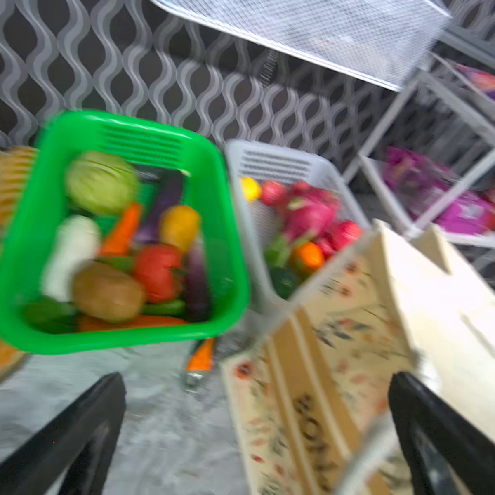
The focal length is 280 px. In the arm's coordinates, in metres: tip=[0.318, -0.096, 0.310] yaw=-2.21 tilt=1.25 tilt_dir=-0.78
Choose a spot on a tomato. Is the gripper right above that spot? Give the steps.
Tomato: at (157, 265)
Where the gripper would land: (151, 475)
Offset right in the picture ≈ -0.049 m (as if seen from straight overhead; perspective puts the point's pixel right of the landing spot)
Offset up in the picture ≈ 0.190 m
Picture right, in the arm's axes = (cos(yaw), sin(yaw)) = (cos(-2.21), sin(-2.21)) = (-0.597, -0.803)
Picture up, in the arm's axes = (-sin(yaw), cos(yaw)) = (0.803, -0.597)
Move = offset right × picture right + offset up × picture up = -0.049 × (-0.597, -0.803) + 0.190 × (0.803, -0.597) = (0.182, -0.074) m
Goal = tip + move = (0.318, -0.096) + (0.182, -0.074) = (0.500, -0.170) m
Distance to move = √(0.182² + (-0.074)²) = 0.196 m
Lined up (within 0.02 m)? 0.196 ≥ 0.02, so no
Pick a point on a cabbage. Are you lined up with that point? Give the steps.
Cabbage: at (102, 184)
Where the gripper would land: (151, 475)
Offset right in the picture ≈ -0.150 m
Offset up in the picture ≈ 0.294 m
Picture right, in the arm's axes = (cos(yaw), sin(yaw)) = (cos(-2.21), sin(-2.21)) = (-0.597, -0.803)
Picture up, in the arm's axes = (-sin(yaw), cos(yaw)) = (0.803, -0.597)
Move = offset right × picture right + offset up × picture up = -0.150 × (-0.597, -0.803) + 0.294 × (0.803, -0.597) = (0.326, -0.055) m
Goal = tip + move = (0.318, -0.096) + (0.326, -0.055) = (0.644, -0.151) m
Distance to move = √(0.326² + (-0.055)²) = 0.331 m
Lined up (within 0.02 m)? 0.331 ≥ 0.02, so no
